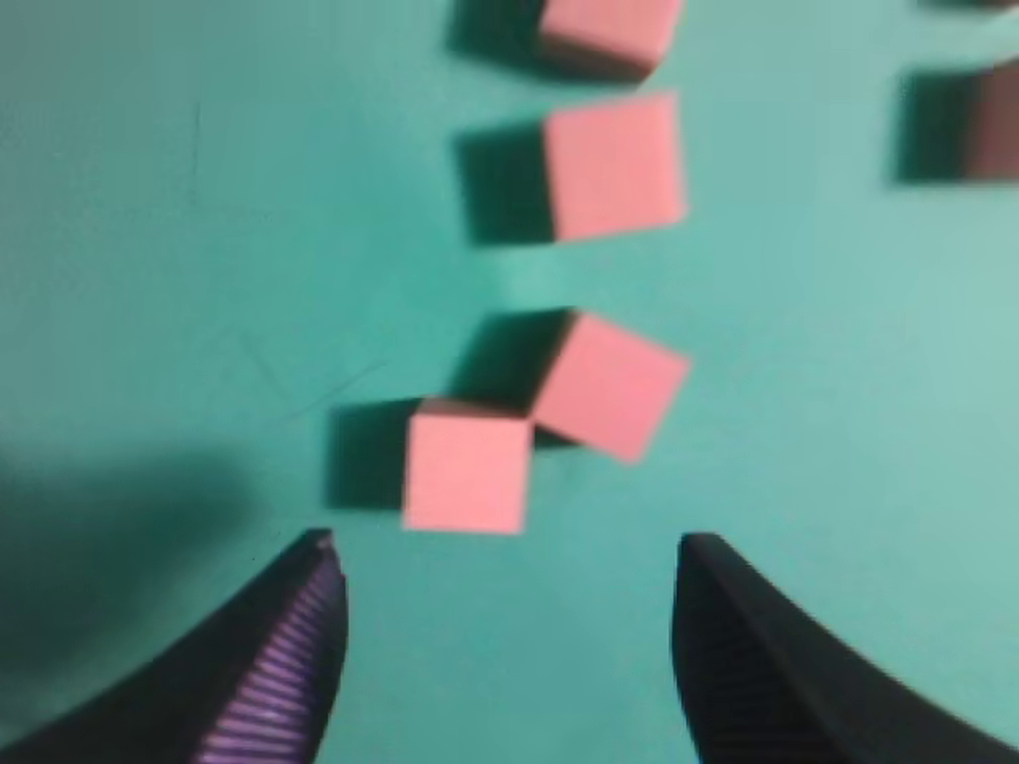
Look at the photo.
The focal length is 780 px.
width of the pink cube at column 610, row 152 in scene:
3.3 cm
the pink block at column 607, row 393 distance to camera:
20.8 cm
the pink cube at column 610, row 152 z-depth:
19.7 cm
